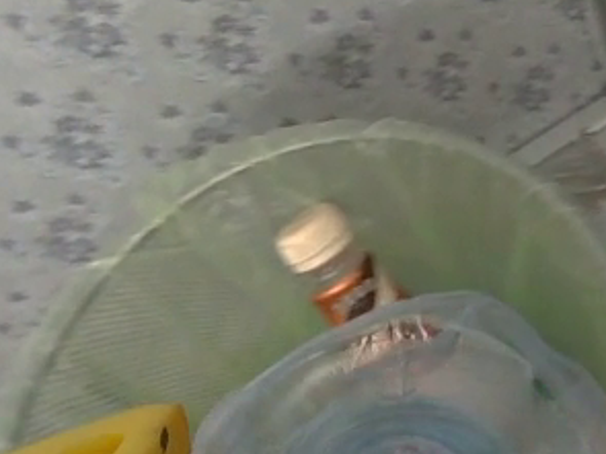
Which is closest to the camera between the white cap at (317, 239) and point (524, 128)?
1: point (524, 128)
2: the white cap at (317, 239)
2

Which is closest to the camera between point (516, 130) and point (411, 249)?
1: point (516, 130)
2: point (411, 249)
2

Which is closest to the camera between point (177, 1) and point (171, 276)?
1: point (171, 276)
2: point (177, 1)
1

Which is closest to the camera between point (594, 434) and point (218, 237)?
1: point (594, 434)
2: point (218, 237)
1

distance point (516, 130) and the white cap at (317, 239)
1: 17.4 centimetres
2: 69.5 centimetres
3: 34.8 centimetres
3

Straight-line distance, point (411, 249) to point (524, 128)?
1: 18.1 centimetres
2: 31.2 centimetres
2

